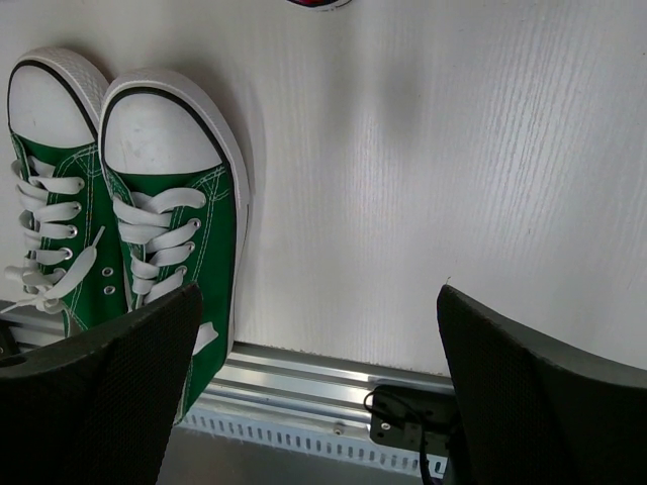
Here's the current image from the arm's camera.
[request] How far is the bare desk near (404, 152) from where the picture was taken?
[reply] 254 mm
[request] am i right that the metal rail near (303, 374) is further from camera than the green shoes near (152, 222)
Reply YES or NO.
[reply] YES
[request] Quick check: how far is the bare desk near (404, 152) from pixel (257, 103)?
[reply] 102 mm
